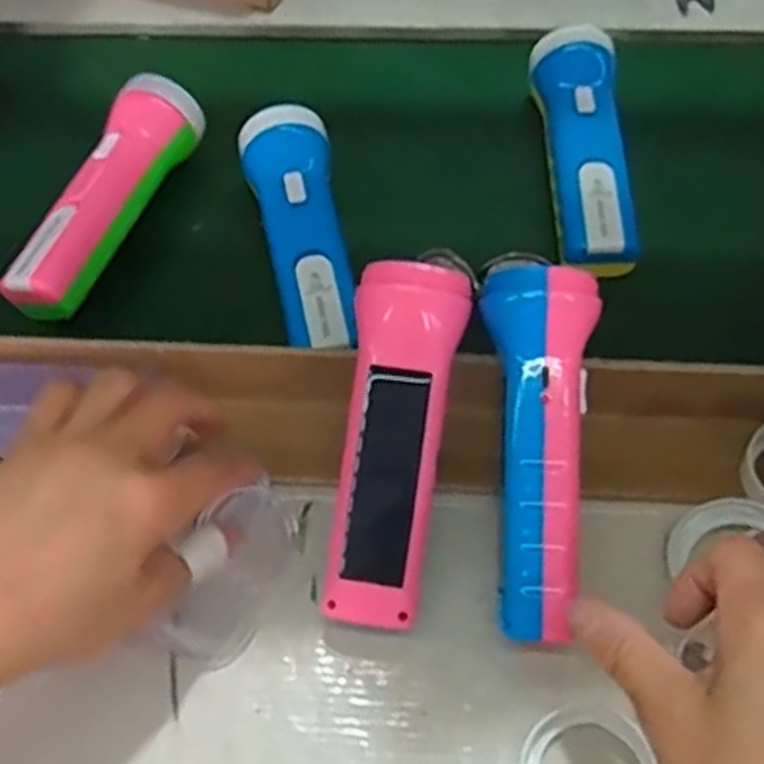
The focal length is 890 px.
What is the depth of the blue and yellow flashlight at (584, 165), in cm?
53.3
